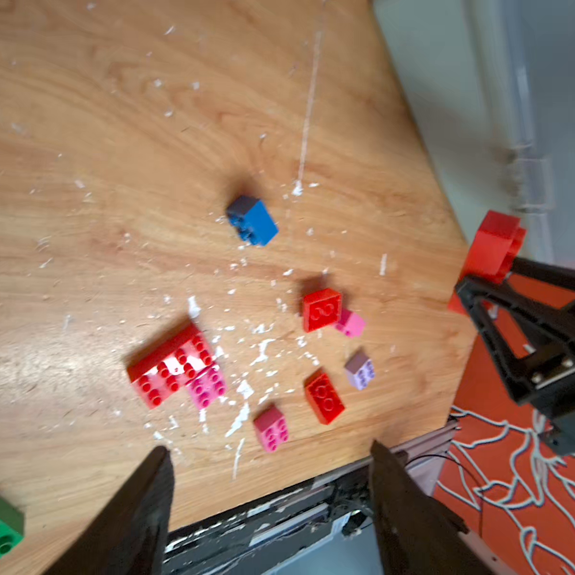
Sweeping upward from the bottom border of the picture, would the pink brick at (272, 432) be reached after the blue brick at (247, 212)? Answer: No.
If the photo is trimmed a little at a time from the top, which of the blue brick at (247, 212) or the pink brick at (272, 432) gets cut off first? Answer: The blue brick.
